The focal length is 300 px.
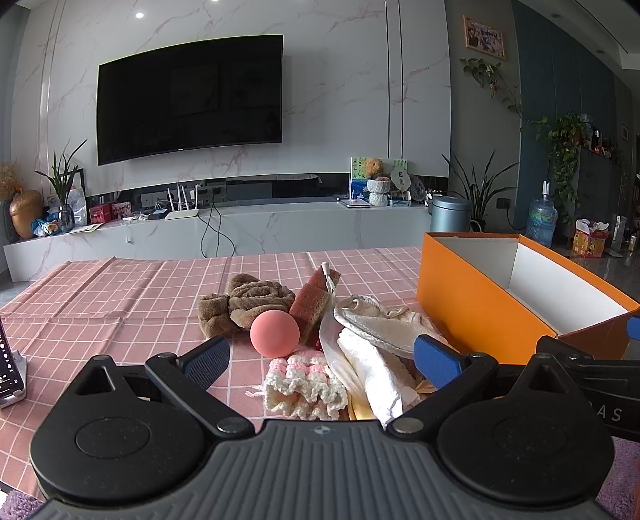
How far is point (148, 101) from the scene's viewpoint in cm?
134.3

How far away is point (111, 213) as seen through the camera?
5.252 feet

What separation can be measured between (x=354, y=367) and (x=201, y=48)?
1846 millimetres

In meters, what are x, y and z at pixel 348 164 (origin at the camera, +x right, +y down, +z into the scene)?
(0.172, -0.651, 1.802)

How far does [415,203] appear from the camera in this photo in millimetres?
1814

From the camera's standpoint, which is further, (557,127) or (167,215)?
(557,127)

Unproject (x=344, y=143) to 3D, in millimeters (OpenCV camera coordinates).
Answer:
(145, -775, 1745)

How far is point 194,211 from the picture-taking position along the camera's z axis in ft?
5.265

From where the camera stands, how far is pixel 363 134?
174.0 centimetres

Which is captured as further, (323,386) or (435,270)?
(435,270)

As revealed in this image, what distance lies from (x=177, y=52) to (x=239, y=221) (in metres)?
1.129

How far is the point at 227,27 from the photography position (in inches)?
52.13

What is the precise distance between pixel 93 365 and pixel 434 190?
2.122 metres

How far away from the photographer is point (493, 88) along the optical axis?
66.97 inches

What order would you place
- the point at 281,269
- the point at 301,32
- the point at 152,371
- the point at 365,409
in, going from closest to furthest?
the point at 152,371 → the point at 365,409 → the point at 281,269 → the point at 301,32

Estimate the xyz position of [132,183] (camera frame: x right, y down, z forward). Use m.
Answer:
(-1.218, -0.544, 1.593)

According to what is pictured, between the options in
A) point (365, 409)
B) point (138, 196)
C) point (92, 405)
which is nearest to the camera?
point (92, 405)

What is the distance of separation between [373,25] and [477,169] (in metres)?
1.281

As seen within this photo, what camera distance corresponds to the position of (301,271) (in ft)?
1.928

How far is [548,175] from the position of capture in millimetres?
2016

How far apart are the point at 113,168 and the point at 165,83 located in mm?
651

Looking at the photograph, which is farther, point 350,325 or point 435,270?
point 435,270

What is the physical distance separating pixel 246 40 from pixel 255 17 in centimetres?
24.0
